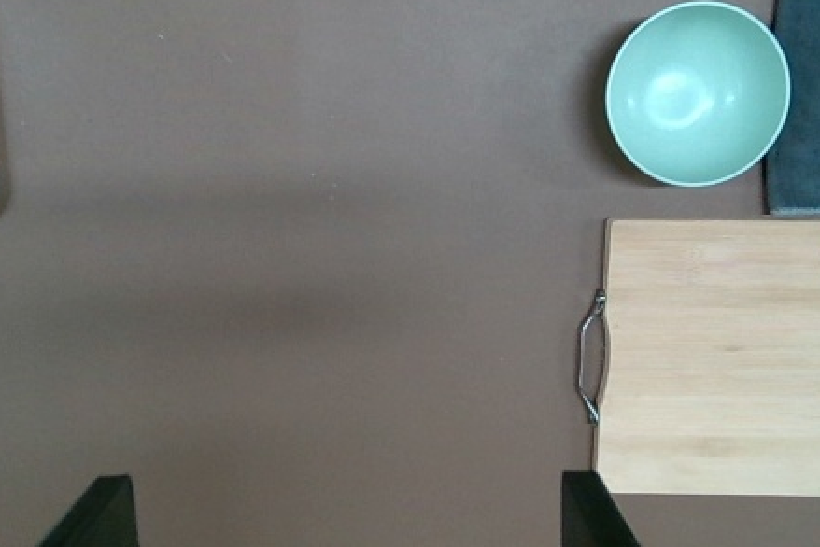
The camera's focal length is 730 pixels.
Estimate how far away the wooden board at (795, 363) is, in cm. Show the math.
Actual size ≈ 23.5 cm
Edges: (793, 493), (799, 221)
Size in pixels = √((799 - 793)² + (493 - 221)²) = 272 px
Depth = focal length × actual size / size in pixels = 730 × 23.5 / 272 = 63.1 cm
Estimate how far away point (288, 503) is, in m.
0.634
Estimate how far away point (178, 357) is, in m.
0.615
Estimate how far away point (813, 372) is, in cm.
59.4
